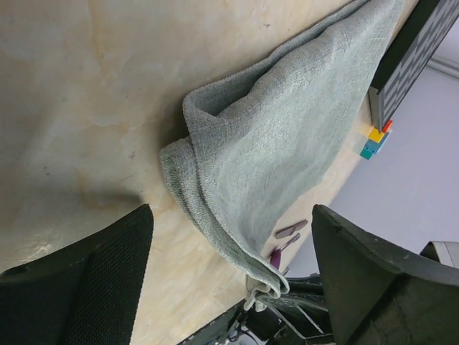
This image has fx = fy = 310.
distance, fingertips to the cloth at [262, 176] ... 11 centimeters
